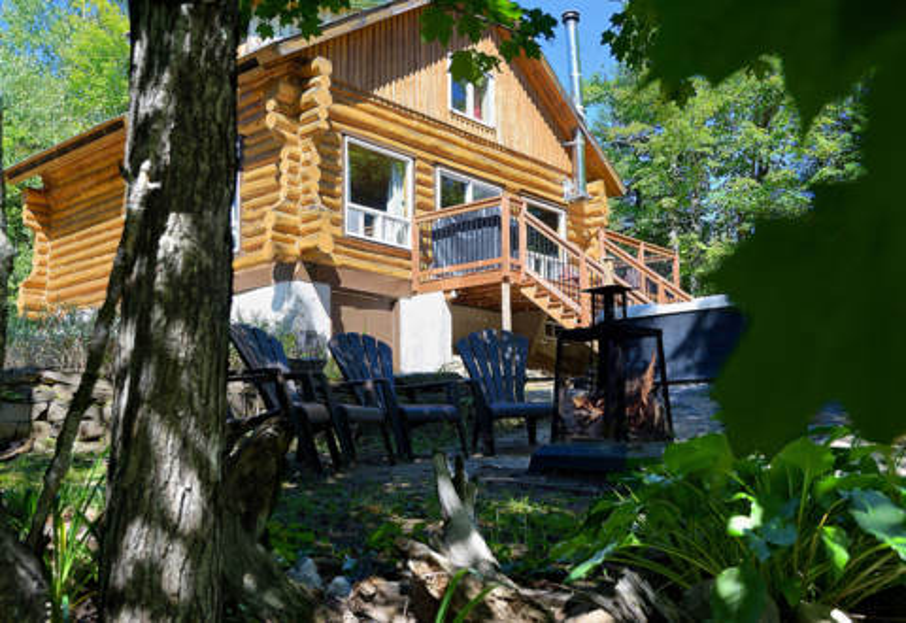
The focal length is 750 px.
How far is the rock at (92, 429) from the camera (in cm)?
616.2
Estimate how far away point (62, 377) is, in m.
6.457
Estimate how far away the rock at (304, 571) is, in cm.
235.7
